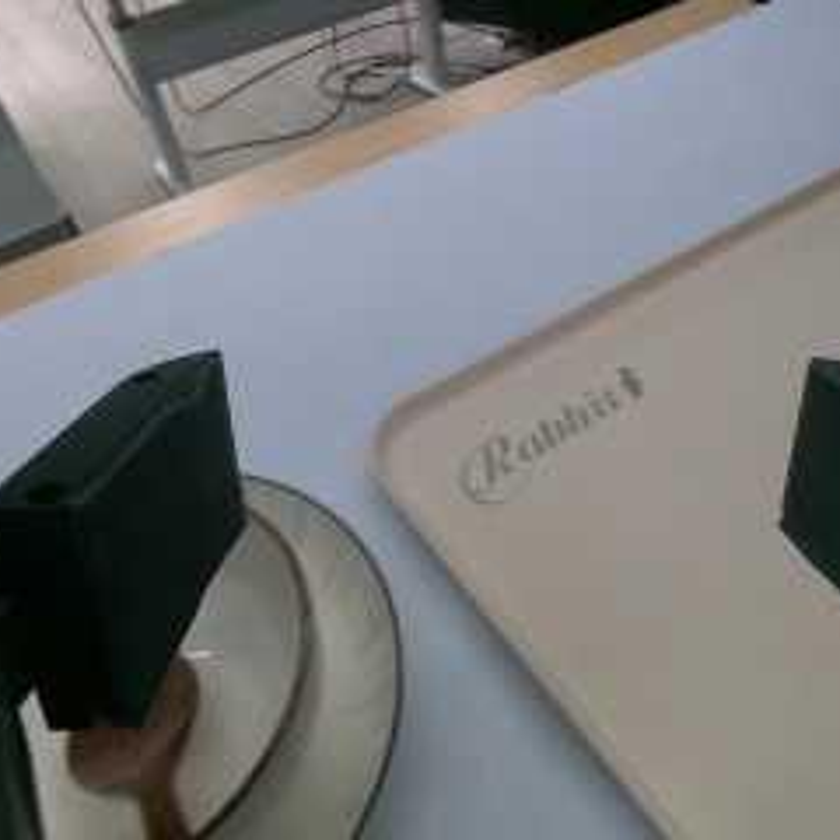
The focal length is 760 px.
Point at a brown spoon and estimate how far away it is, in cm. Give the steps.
Location: (124, 761)
Edges: (68, 741), (179, 749)
Size in the image = sqrt((179 - 68)**2 + (749 - 741)**2) = 111 px
Physical size ~ 3.0 cm
Distance from the camera = focal length * physical size / size in the image = 760 * 3.0 / 111 = 20.5 cm
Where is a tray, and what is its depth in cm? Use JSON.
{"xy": [582, 463], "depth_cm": 31.9}
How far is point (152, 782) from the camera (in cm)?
19.7
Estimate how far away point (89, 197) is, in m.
1.91
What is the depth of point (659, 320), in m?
0.38
